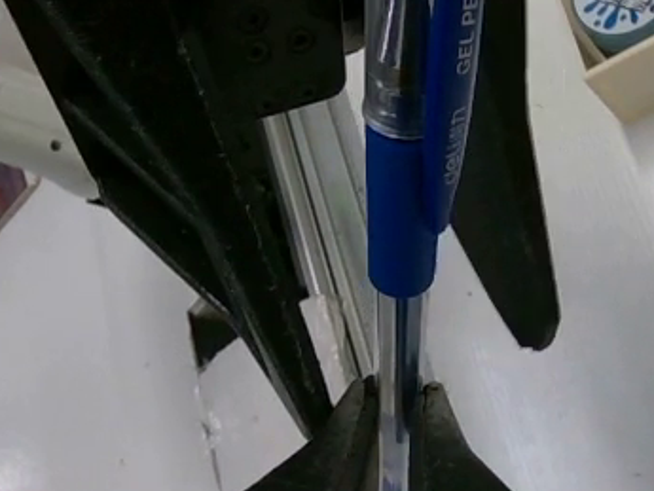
Prompt: Give me the range from the camera to the spot at pixel (412, 380). Use inches. Tell me briefly.
Response: The spot at pixel (412, 380) sits 5.1 inches from the camera.

Prompt: What's the camera depth reading for the spot at pixel (465, 488)? Use inches. Answer in a sentence.
Response: The spot at pixel (465, 488) has a depth from the camera of 3.4 inches.

Prompt: How far apart, point to point, are the spot at pixel (482, 332) and the spot at pixel (38, 201)? Use inches. Answer in a sentence.
Response: From the spot at pixel (482, 332) to the spot at pixel (38, 201) it is 22.4 inches.

Prompt: how much further back is the spot at pixel (59, 217) compared to the spot at pixel (340, 21)
Use inches. Answer in a sentence.
Response: Along the optical axis, the spot at pixel (59, 217) is offset behind the spot at pixel (340, 21) by 26.1 inches.

Prompt: Need depth of the spot at pixel (482, 332) from the camera. Use inches. Answer in a sentence.
Response: The spot at pixel (482, 332) has a depth from the camera of 19.2 inches.

